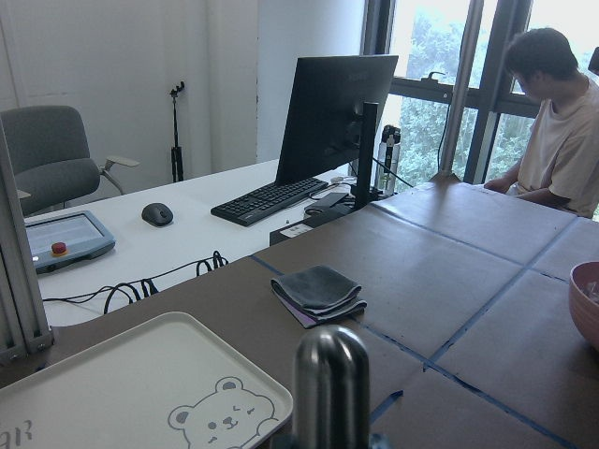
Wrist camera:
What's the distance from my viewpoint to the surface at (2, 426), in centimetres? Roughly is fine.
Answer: Estimated at 48 centimetres.
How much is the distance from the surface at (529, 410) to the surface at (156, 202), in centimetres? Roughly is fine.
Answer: My estimate is 105 centimetres.
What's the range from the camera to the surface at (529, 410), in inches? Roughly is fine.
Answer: The camera is 21 inches from the surface at (529, 410).
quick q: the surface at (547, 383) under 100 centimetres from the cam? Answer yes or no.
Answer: Yes.
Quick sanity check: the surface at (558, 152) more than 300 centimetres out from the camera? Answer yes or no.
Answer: No.
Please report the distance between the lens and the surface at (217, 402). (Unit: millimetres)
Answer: That's 526 millimetres.
